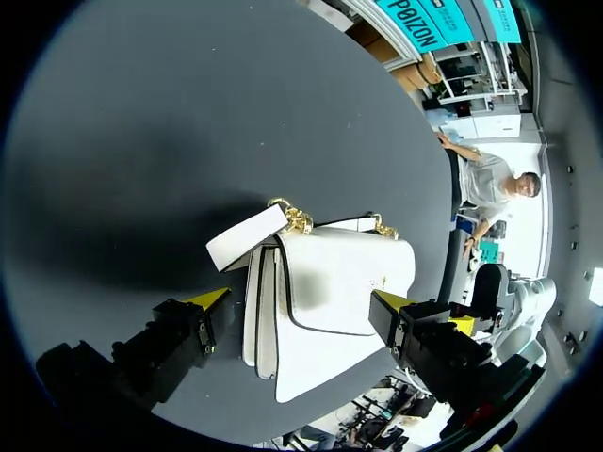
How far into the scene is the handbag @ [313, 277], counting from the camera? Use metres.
0.123 m
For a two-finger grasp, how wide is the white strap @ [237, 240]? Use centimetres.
1.6 cm
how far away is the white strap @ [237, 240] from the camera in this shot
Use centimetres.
10.7 cm
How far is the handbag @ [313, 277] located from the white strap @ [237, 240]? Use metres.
0.052 m
